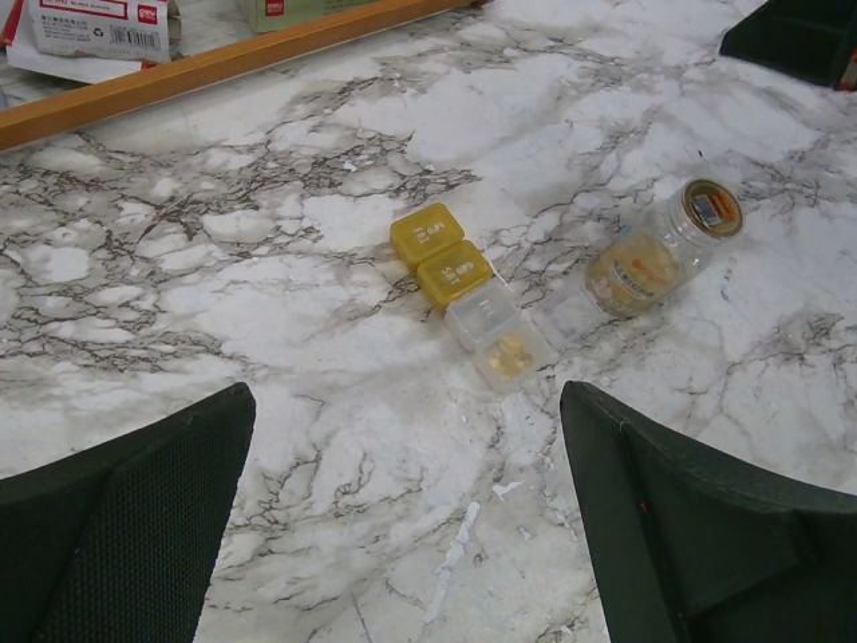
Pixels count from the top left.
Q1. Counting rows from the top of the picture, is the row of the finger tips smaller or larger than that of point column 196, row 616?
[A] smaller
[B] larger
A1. [A] smaller

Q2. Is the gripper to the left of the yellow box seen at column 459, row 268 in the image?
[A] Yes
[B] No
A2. [A] Yes

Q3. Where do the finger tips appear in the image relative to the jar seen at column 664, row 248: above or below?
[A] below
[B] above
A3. [A] below

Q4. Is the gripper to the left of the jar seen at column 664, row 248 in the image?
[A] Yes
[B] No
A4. [A] Yes

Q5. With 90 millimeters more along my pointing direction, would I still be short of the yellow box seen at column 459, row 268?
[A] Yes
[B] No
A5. [A] Yes

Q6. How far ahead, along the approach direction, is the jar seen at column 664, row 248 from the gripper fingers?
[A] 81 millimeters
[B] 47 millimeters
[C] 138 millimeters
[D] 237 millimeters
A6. [C] 138 millimeters

